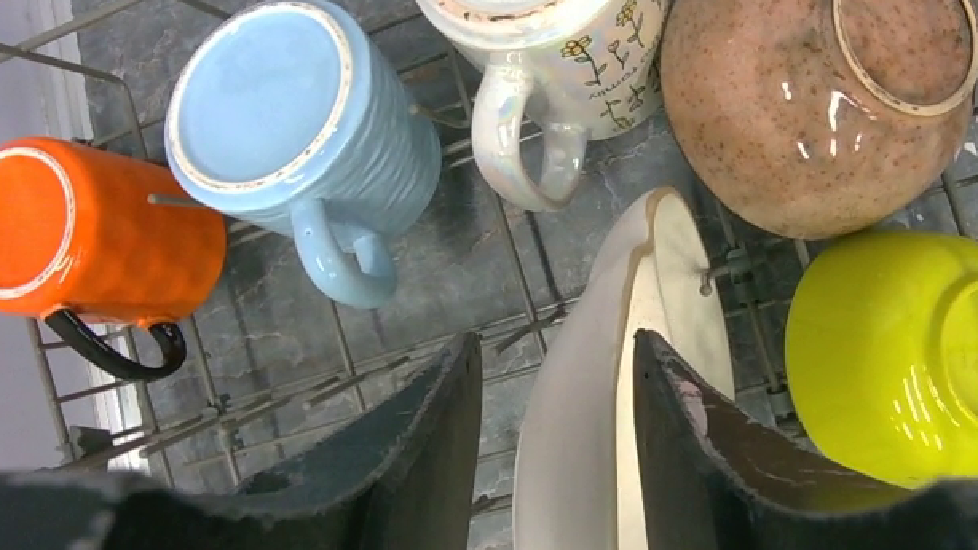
Between the orange mug at (77,254) and the light-blue mug at (302,145), the one farther from the gripper's fingertips is the orange mug.
direction to move the light-blue mug at (302,145) to reach the lime-green bowl at (918,337), left or right: right
The orange mug at (77,254) is the target; the vertical direction the lime-green bowl at (918,337) needs to travel in the image is up.
